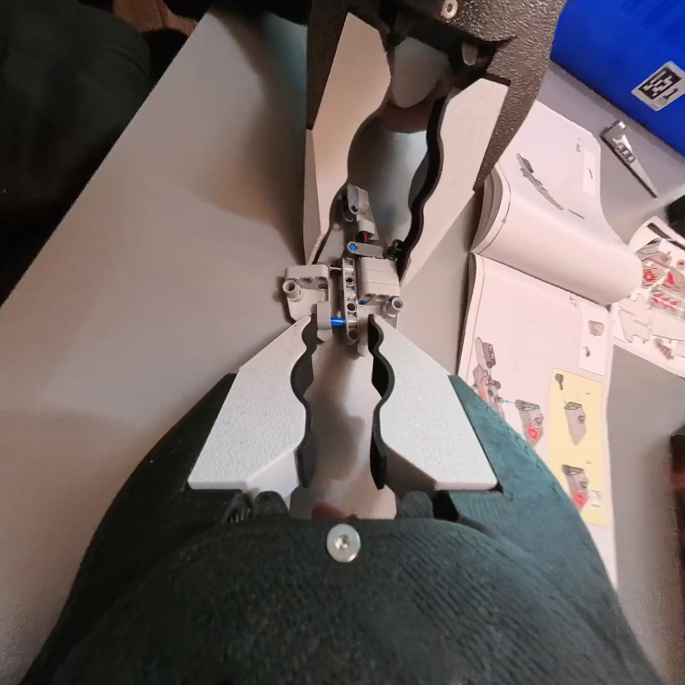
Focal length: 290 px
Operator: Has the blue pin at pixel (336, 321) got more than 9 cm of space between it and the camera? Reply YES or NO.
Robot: YES
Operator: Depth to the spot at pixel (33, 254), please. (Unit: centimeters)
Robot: approx. 13.9 cm
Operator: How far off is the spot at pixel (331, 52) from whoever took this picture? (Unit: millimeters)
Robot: approx. 116 mm
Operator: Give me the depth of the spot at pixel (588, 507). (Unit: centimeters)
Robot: approx. 18.7 cm
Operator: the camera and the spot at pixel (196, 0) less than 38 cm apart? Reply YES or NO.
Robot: YES
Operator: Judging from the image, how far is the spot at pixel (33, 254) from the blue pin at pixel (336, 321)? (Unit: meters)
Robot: approx. 0.150 m
